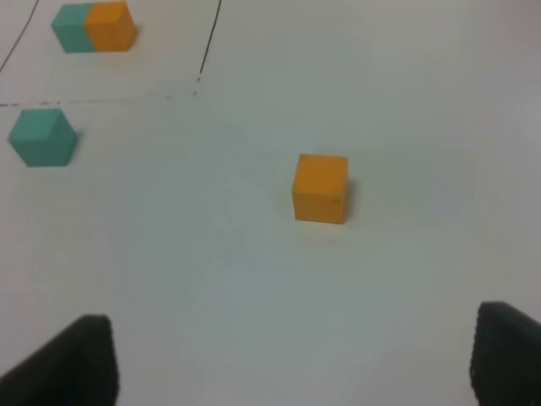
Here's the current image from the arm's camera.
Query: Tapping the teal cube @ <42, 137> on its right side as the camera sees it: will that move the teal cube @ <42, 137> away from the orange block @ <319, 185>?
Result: yes
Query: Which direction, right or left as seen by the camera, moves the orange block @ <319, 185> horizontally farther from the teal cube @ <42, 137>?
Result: right
